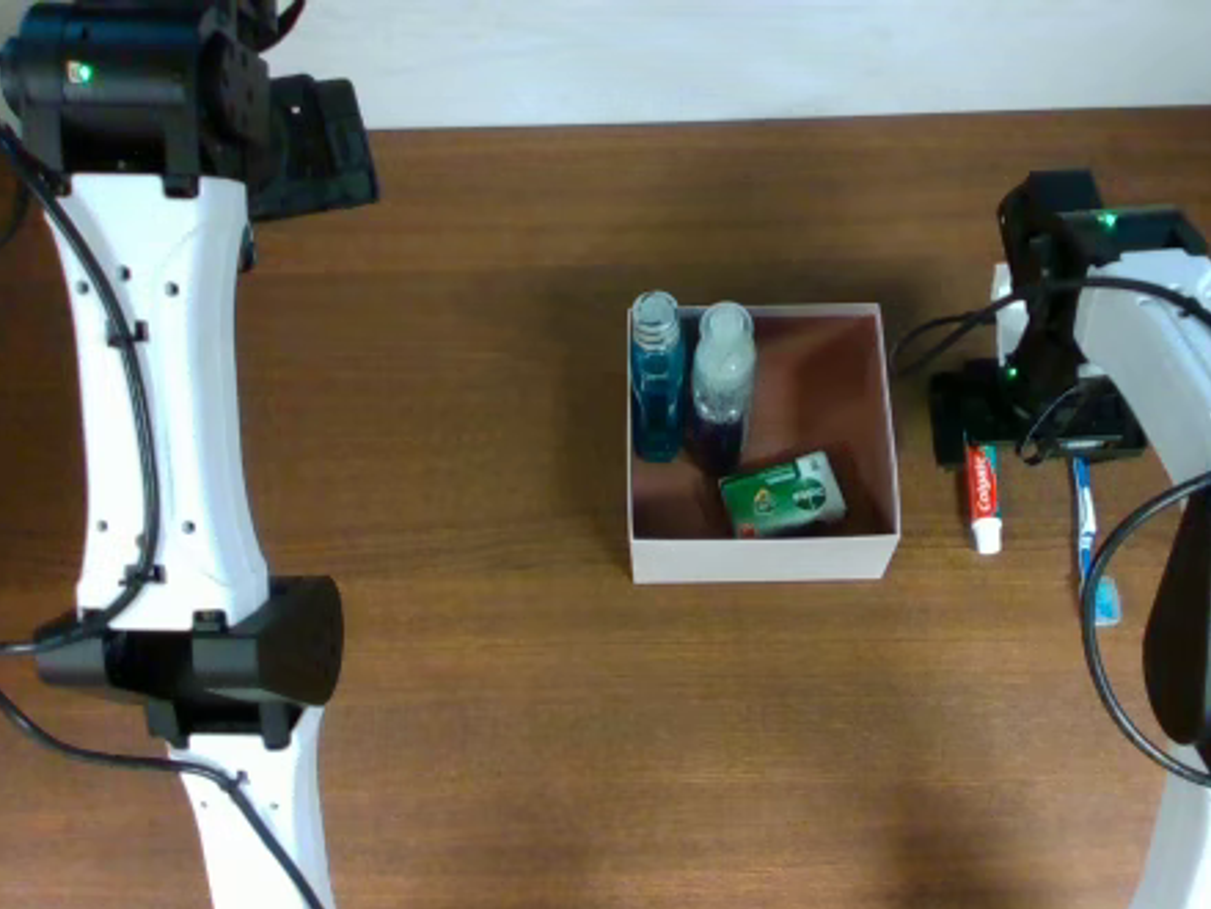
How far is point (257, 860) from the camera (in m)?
0.617
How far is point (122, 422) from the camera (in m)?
0.489
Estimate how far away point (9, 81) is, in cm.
47.8
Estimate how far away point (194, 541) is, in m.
0.499
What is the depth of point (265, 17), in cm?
55.4
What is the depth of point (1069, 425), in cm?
82.7
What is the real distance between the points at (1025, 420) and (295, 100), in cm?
48.7
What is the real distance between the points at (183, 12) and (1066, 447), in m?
0.596
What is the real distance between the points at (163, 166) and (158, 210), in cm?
1.6
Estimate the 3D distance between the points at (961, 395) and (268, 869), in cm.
53.6
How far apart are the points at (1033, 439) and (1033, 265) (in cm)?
16.6
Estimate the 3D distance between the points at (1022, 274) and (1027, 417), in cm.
13.1
